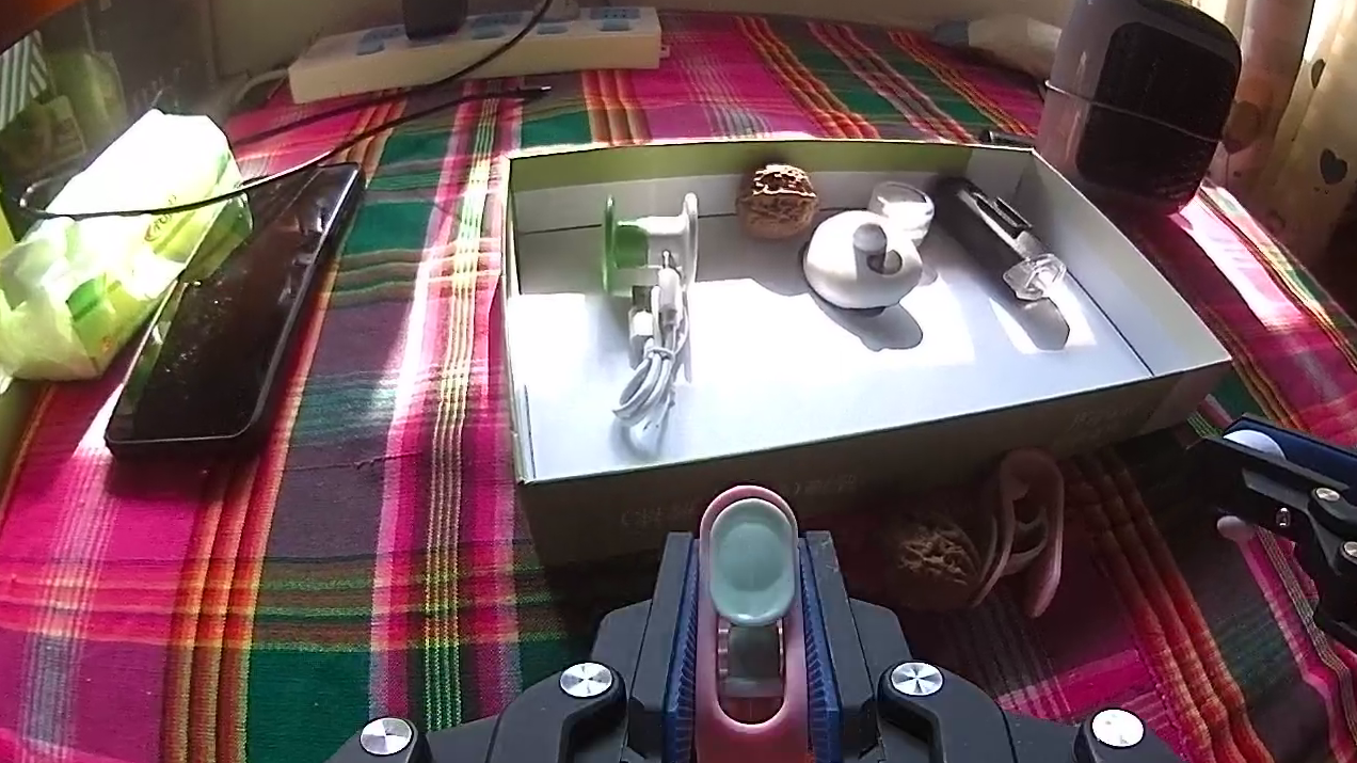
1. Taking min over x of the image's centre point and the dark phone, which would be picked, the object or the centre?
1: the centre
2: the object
2
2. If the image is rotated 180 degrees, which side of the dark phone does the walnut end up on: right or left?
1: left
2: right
1
